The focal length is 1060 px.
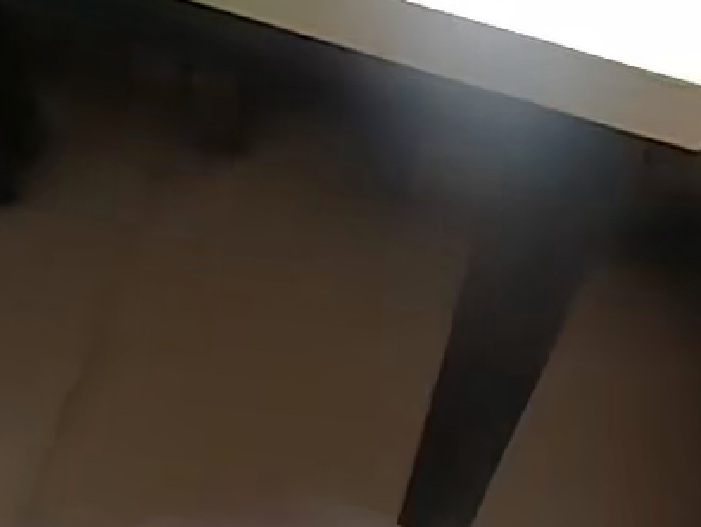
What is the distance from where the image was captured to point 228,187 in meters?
1.08

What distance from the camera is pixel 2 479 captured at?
1057 millimetres

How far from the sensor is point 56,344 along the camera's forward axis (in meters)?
1.08

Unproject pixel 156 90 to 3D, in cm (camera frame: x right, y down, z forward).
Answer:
(-20.2, -18.0, 108.7)

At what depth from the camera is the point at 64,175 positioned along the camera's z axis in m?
1.09

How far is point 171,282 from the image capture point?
1071 mm

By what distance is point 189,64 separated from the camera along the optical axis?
1.08 m

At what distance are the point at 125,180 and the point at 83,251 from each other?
3.30 inches

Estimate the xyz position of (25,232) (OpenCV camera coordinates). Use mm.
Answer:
(-332, -33, 1076)

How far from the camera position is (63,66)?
1.07 metres

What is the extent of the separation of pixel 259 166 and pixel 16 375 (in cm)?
32.0

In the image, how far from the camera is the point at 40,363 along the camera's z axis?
1.07 m

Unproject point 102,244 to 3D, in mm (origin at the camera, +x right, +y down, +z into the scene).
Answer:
(-254, -21, 1084)

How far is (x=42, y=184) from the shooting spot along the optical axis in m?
1.08

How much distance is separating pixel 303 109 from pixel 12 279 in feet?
1.11
